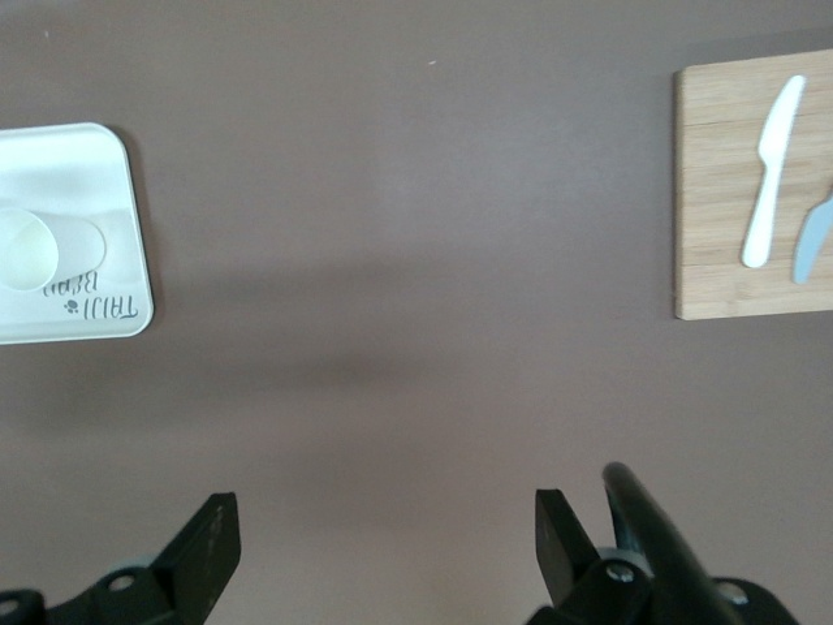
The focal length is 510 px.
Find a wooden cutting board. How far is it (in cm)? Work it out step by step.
Location: (724, 98)
Endpoints: (754, 59), (754, 314)
Size in the image = 314 - 59 = 255 px
True size ≈ 23.8 cm
Depth = focal length · true size / size in the image = 510 · 23.8 / 255 = 47.6 cm
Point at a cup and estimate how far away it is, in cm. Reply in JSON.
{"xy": [44, 248], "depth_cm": 49.4}
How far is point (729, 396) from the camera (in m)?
0.53
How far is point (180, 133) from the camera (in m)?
0.51
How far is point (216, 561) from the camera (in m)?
0.13
